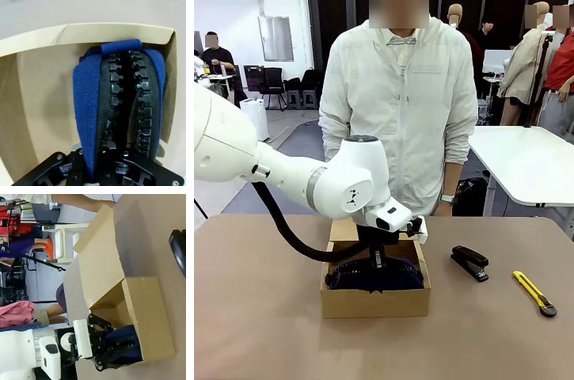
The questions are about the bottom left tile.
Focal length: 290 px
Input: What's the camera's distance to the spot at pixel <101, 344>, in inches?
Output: Approximately 25.0in
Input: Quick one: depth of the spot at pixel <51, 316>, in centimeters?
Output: Approximately 236.4cm
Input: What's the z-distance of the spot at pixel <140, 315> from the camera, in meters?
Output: Approximately 0.587m
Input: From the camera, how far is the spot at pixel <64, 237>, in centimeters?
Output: Approximately 304.2cm
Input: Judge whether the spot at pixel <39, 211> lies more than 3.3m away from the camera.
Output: Yep
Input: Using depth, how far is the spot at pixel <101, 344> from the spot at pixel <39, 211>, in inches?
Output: Approximately 157.9in
